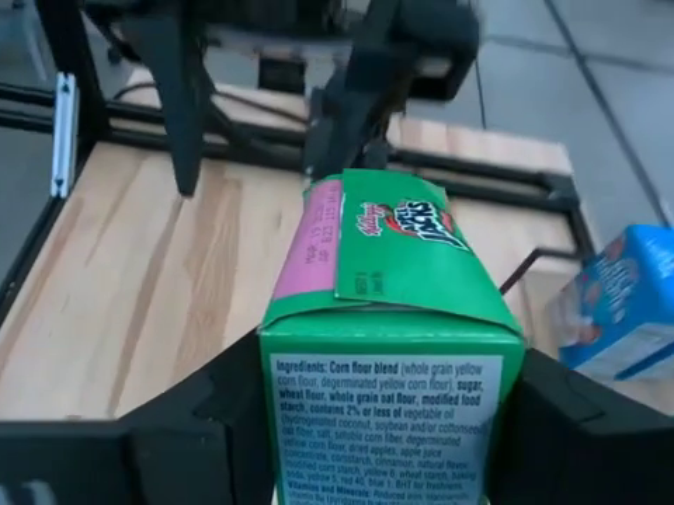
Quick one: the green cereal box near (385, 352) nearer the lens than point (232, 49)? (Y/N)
Y
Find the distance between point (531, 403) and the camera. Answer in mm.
69 mm
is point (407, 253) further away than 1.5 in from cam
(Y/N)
Y
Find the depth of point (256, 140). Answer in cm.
66.8 cm
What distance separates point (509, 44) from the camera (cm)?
277.1 cm
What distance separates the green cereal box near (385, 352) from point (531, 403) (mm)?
23 mm
